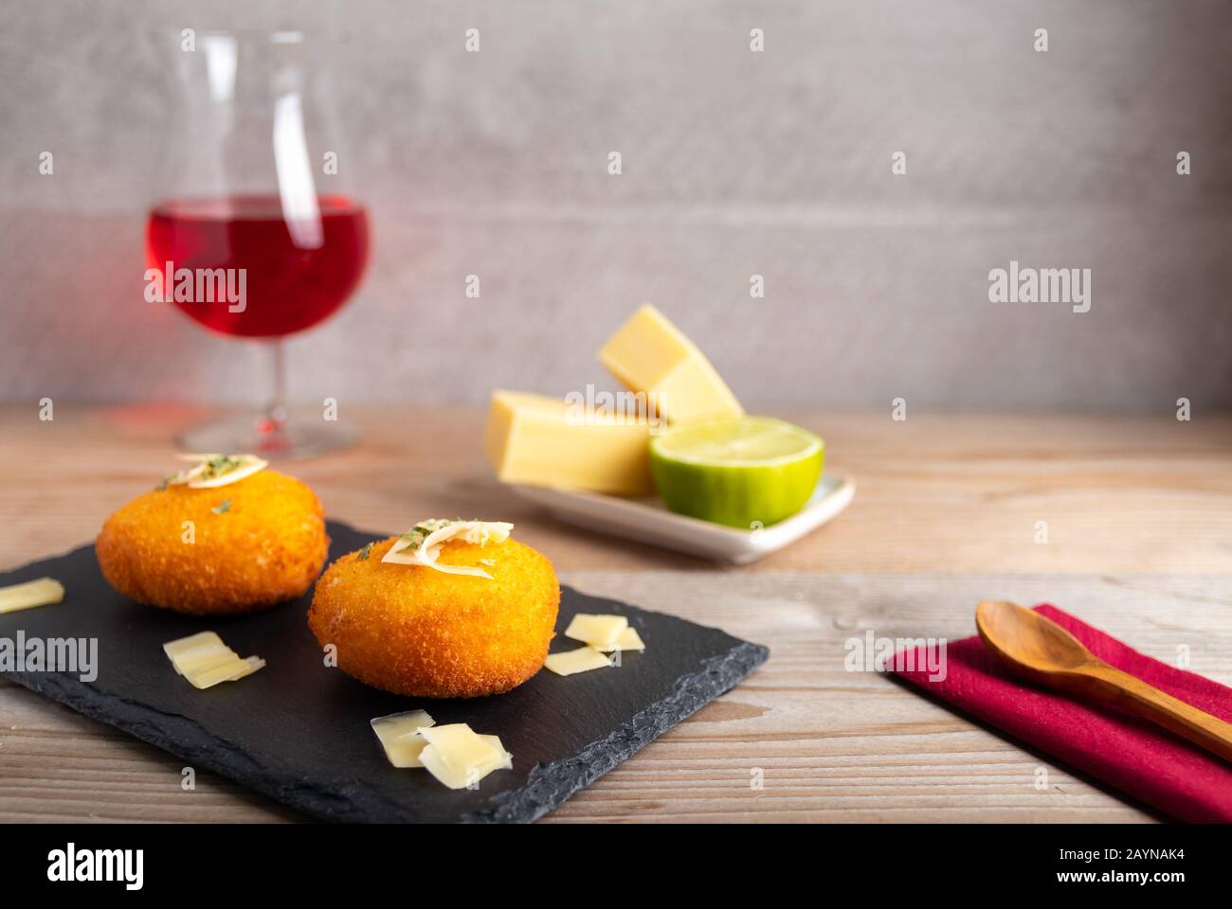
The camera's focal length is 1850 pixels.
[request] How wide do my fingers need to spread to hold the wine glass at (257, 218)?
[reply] The wine glass at (257, 218): about 73 mm.
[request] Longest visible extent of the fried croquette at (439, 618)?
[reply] It's 59 mm long.
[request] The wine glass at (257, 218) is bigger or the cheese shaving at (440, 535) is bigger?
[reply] The wine glass is the larger one.
